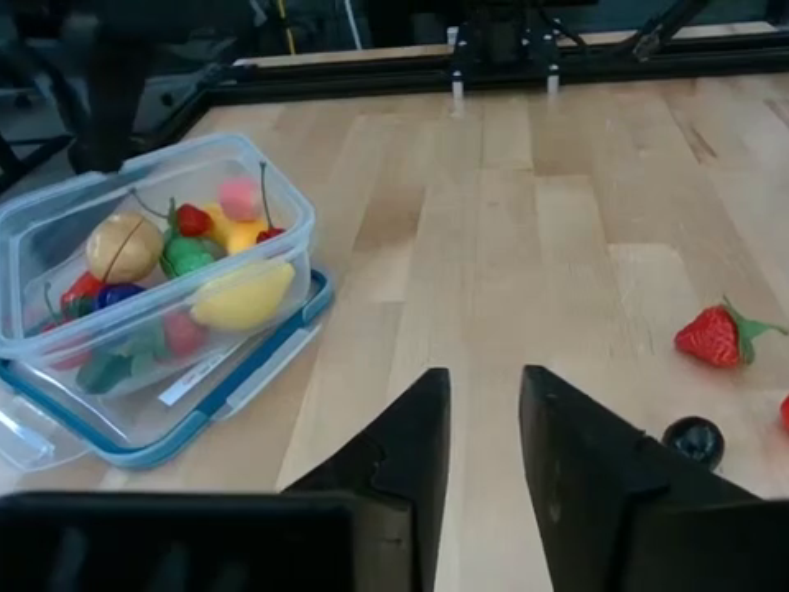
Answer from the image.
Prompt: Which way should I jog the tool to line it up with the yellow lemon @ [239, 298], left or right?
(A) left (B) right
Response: A

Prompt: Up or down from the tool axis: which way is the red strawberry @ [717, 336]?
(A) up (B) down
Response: B

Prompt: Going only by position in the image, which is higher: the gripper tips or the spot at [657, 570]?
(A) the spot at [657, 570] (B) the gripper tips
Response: B

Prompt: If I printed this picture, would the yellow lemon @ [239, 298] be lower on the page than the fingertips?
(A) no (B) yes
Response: A

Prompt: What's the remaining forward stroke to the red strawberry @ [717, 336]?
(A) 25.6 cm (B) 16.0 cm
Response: B

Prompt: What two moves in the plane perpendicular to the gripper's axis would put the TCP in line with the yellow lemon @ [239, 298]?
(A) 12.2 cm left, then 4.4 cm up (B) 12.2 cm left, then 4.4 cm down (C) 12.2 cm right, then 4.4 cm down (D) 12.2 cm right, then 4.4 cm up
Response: B

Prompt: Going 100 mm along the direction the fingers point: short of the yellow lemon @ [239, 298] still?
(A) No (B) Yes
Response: B

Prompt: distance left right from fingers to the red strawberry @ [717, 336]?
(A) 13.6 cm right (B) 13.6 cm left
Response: A

